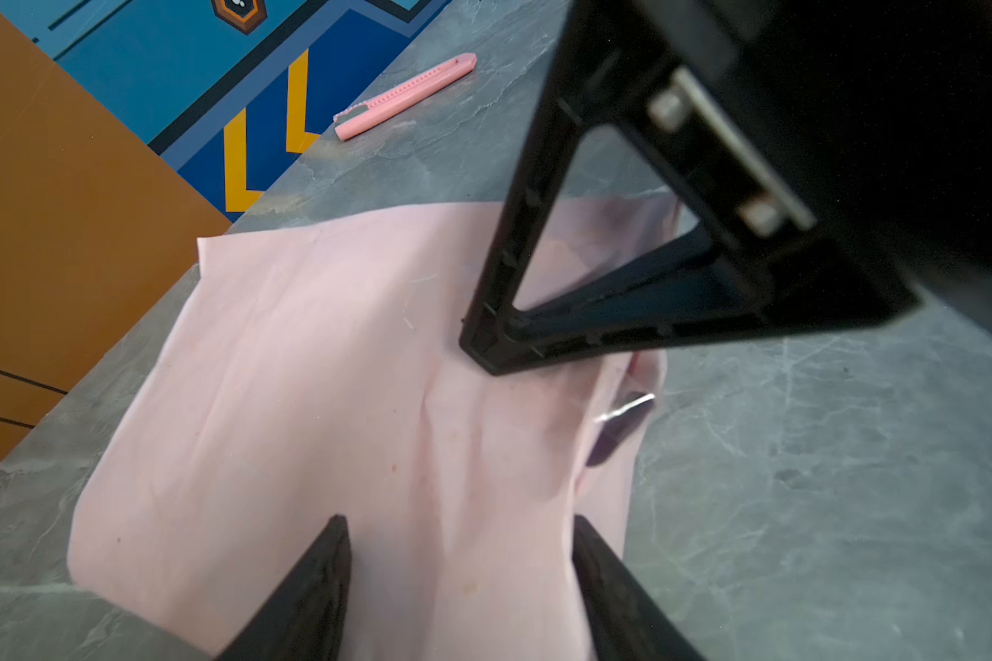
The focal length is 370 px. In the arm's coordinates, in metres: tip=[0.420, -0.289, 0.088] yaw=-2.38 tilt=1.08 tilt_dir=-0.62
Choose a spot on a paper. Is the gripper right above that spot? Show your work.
Paper: pixel (315, 404)
Where the gripper would land: (456, 540)
Offset right in the image ~ -0.048 m
Offset up in the image ~ 0.038 m
Image right, in the arm's axes = (cos(yaw), sin(yaw)) = (cos(-2.38), sin(-2.38)) = (-0.724, -0.690)
Image up, in the arm's axes = (-sin(yaw), cos(yaw)) = (0.690, -0.724)
Move = offset right * image right + offset up * image up = -0.048 * (-0.724, -0.690) + 0.038 * (0.690, -0.724) = (0.061, 0.006) m
New position = tip + move = (0.420, -0.289) + (0.061, 0.006) = (0.481, -0.283) m
Length of the move = sqrt(0.061**2 + 0.006**2) = 0.061 m
Lined up (within 0.02 m)? 0.061 >= 0.02, so no
